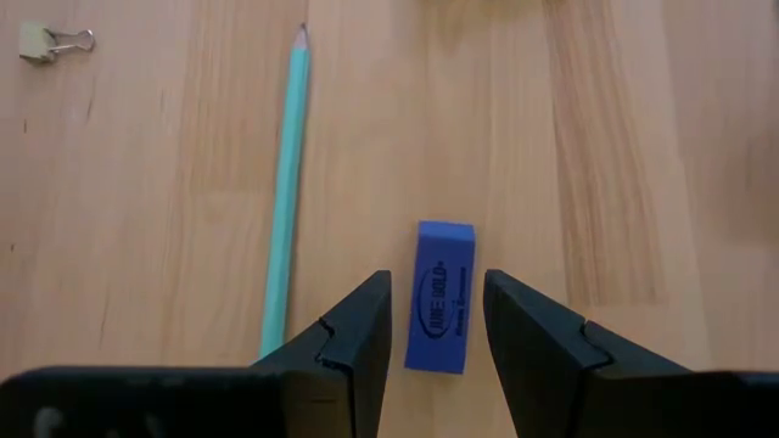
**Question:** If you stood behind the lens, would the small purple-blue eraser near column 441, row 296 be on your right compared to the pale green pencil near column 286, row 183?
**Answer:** Yes.

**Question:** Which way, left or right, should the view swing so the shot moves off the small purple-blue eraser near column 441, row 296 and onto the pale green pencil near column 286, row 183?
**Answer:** Left.

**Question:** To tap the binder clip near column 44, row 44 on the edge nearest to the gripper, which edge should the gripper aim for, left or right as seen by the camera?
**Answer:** Right.

